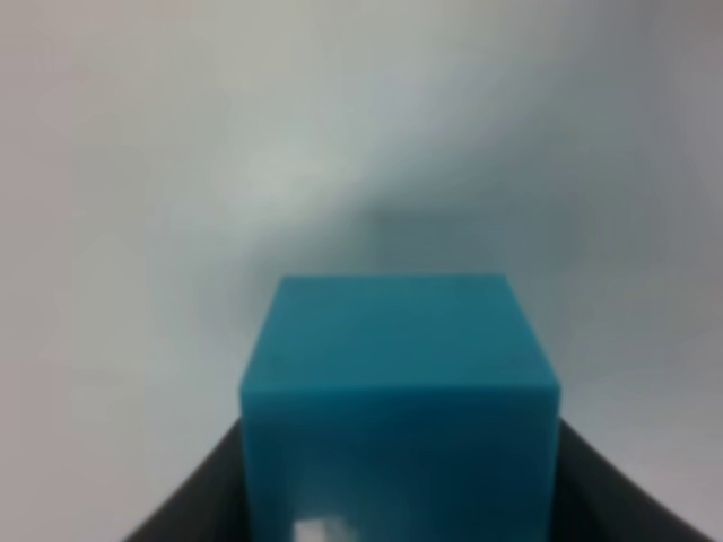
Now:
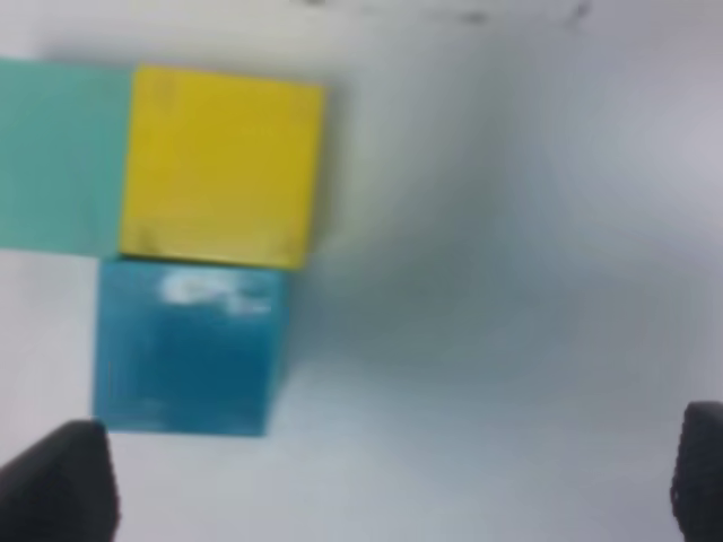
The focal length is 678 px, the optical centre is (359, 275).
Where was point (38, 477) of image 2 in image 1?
on the gripper
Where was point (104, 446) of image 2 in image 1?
on the gripper
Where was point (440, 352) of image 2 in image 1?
out of view
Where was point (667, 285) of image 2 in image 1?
out of view
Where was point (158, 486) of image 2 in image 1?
out of view
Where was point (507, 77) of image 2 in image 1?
out of view
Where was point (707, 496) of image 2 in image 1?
on the gripper
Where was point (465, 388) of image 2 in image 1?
out of view
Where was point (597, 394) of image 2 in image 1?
out of view
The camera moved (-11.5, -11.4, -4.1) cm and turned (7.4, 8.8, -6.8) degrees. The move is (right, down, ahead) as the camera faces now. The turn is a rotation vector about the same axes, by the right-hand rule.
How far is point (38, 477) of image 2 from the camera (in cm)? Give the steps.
Match in image 1: it moves with the camera, so can't triangulate
Depth by eye ≈ 9.6 cm
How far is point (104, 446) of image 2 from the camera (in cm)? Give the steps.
Match in image 1: it moves with the camera, so can't triangulate
Depth by eye ≈ 11.6 cm
